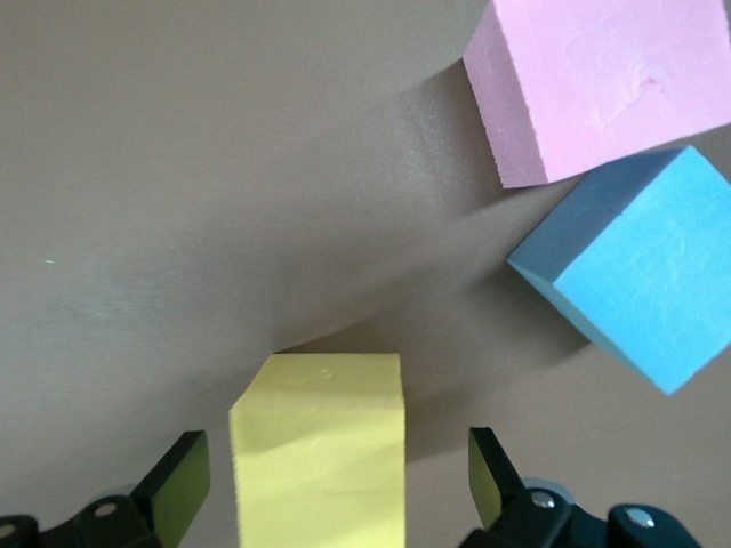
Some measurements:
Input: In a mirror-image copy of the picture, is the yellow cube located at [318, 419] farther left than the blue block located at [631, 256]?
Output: no
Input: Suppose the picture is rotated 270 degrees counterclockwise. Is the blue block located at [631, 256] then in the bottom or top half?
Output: bottom
